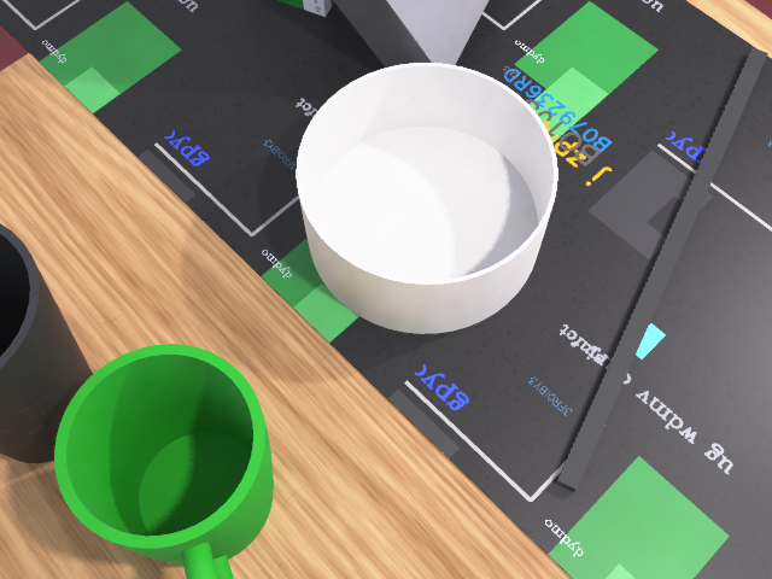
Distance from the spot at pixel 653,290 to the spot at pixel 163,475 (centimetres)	23.0
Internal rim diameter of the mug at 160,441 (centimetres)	6.4
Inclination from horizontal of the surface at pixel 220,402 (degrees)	85
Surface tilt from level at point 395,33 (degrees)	90
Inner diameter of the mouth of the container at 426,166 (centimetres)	10.8
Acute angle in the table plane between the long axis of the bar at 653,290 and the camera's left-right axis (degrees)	62
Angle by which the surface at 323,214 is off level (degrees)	0
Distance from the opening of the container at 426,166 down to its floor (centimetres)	4.6
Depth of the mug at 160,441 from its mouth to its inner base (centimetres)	7.5
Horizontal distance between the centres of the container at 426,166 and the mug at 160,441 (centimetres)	15.8
